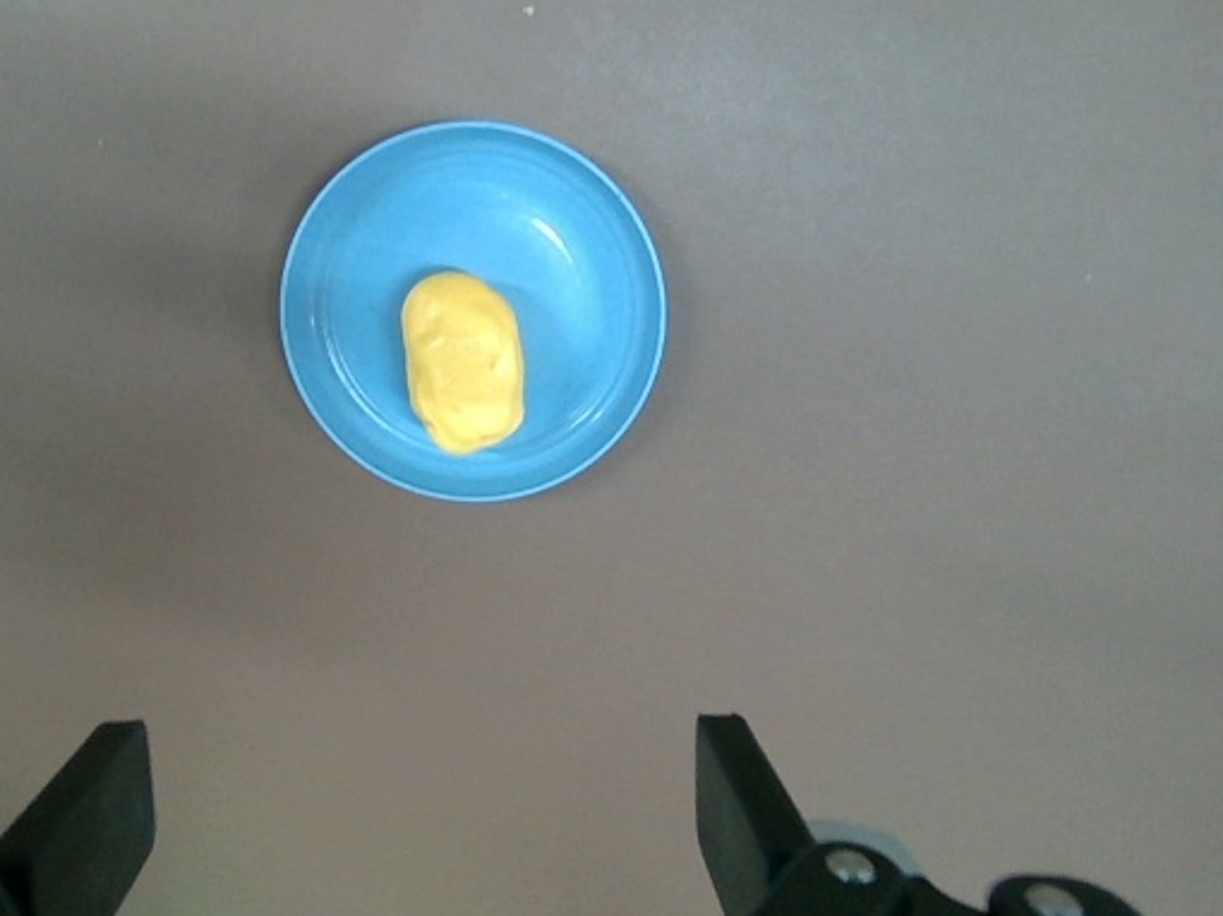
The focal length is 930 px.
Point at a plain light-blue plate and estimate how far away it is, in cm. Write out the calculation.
Pixel: (497, 202)
Edge pixels: (281, 310), (665, 310)
Size in the image = 665 − 281 = 384 px
Real size ≈ 19.8 cm
Distance from the camera = focal length × real size / size in the image = 930 × 19.8 / 384 = 48.0 cm
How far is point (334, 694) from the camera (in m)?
0.569
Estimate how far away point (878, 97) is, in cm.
45.4
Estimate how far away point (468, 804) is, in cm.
58.5
